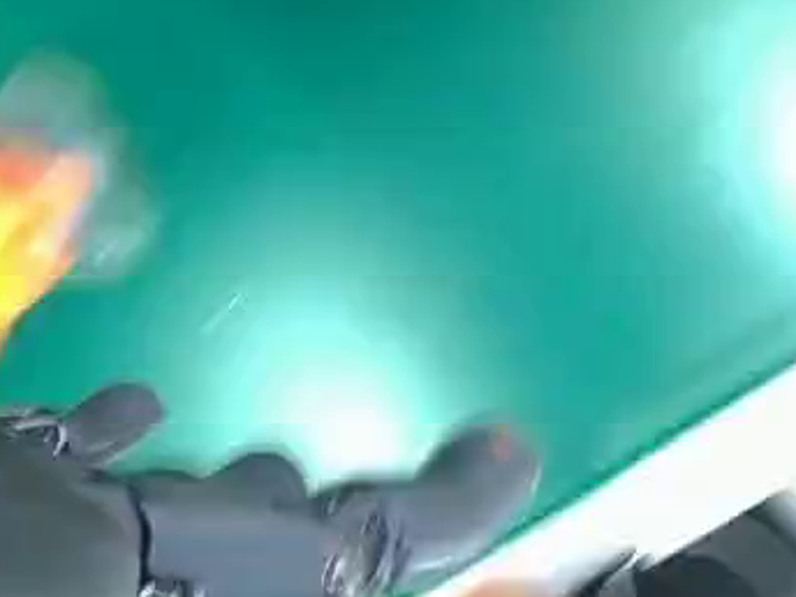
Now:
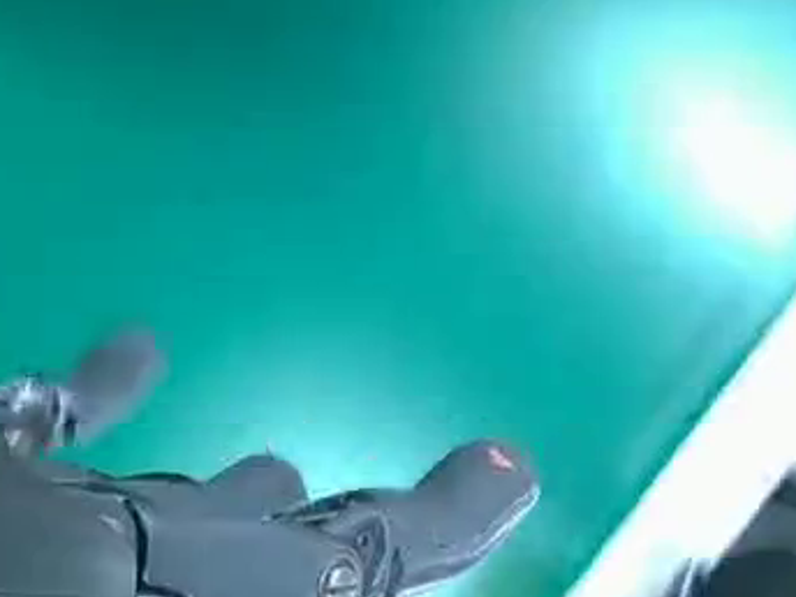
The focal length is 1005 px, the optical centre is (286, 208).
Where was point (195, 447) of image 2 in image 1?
[180, 322]
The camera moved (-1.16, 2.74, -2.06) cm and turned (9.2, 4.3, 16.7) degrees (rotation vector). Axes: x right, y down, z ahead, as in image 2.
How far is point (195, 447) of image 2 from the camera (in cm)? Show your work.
In image 1: (180, 322)
Lens distortion: small
Without the rotation = (180, 322) rotated by (-9.2, -4.3, -16.7) degrees = (162, 528)
Parallax in y = 528 − 447 = 81 px
Pixels from centre = 528 − 208 = 320 px
Depth = (focal length × move down − pixels from centre × move ahead) ÷ parallax = (1005 × 2.74 − 320 × (-2.06)) ÷ 81 = (2753.7 − (-659.2)) ÷ 81 = 3412.9 ÷ 81 = 42.1 cm
